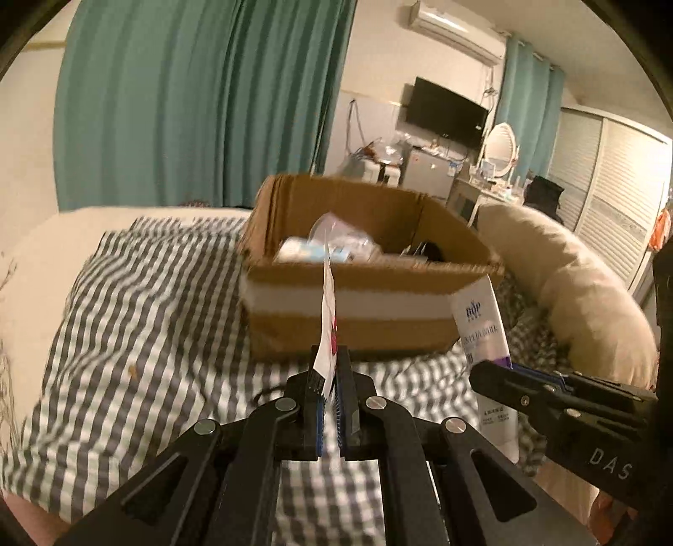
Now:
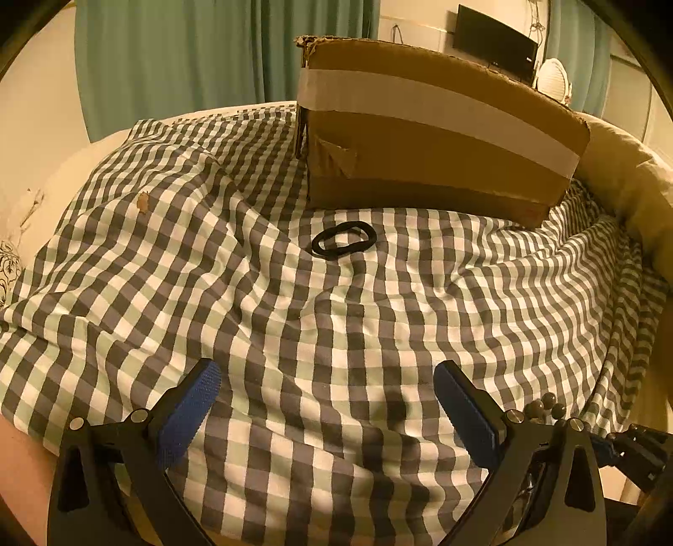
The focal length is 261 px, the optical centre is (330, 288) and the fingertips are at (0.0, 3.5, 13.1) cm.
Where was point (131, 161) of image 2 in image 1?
[107, 302]
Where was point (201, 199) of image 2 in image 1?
[174, 367]
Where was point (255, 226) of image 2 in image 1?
[213, 390]
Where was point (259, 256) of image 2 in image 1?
[218, 412]
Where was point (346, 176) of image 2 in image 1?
[276, 351]
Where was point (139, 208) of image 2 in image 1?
[130, 375]
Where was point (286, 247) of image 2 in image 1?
[236, 407]
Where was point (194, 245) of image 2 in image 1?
[173, 404]
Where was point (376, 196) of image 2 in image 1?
[302, 355]
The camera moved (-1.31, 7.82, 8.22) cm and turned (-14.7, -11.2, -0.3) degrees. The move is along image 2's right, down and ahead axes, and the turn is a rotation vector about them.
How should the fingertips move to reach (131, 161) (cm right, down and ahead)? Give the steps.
Same point in image 1: (107, 302)
Lens distortion: too large to triangulate
Estimated depth ≈ 17.6 cm
Right of the camera ≈ -19.5 cm
Down from the camera ≈ -12.5 cm
Offset = (right, down, depth) - fingertips = (-19.5, -12.5, 17.6) - (0.0, 3.5, 13.1) = (-19.5, -16.0, 4.5) cm
Between the fingers? no
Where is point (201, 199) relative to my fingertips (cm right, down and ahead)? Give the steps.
Same point in image 1: (174, 367)
Lens distortion: too large to triangulate
Estimated depth ≈ 17.2 cm
Right of the camera ≈ -9.7 cm
Down from the camera ≈ -6.7 cm
Offset = (right, down, depth) - fingertips = (-9.7, -6.7, 17.2) - (0.0, 3.5, 13.1) = (-9.7, -10.2, 4.1) cm
Between the fingers? no
